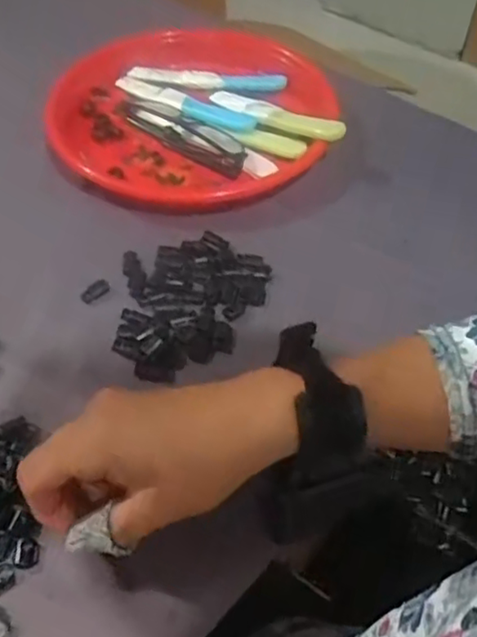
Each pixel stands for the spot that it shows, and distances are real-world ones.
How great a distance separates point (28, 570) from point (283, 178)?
0.36m

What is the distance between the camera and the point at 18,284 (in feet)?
1.58

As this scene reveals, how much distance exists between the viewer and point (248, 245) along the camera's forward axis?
50.2cm

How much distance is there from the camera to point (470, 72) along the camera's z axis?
177.2 cm

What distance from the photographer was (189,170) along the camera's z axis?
0.56 meters

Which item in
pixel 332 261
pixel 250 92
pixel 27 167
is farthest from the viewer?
pixel 250 92

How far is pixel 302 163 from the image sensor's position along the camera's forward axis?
0.56 m

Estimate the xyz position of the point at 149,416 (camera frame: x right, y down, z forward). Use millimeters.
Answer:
(-43, 47, 312)

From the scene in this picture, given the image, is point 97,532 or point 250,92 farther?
point 250,92

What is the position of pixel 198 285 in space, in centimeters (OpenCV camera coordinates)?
(-3.0, -2.5, 47.5)

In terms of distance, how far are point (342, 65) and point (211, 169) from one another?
827 mm

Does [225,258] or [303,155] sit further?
[303,155]

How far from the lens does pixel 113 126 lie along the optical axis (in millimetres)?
590

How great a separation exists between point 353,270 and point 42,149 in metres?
0.30

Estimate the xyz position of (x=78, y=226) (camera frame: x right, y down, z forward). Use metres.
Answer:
(-0.133, -0.076, 0.528)

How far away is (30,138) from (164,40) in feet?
0.63

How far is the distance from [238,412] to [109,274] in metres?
0.21

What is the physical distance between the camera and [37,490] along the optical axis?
31.3cm

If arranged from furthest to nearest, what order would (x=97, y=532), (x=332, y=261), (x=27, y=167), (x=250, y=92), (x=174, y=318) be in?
1. (x=250, y=92)
2. (x=27, y=167)
3. (x=332, y=261)
4. (x=174, y=318)
5. (x=97, y=532)

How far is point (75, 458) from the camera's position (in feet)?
1.00

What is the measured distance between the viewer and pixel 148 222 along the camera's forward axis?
0.52m

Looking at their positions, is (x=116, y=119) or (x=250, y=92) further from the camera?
(x=250, y=92)

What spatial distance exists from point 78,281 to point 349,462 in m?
0.25
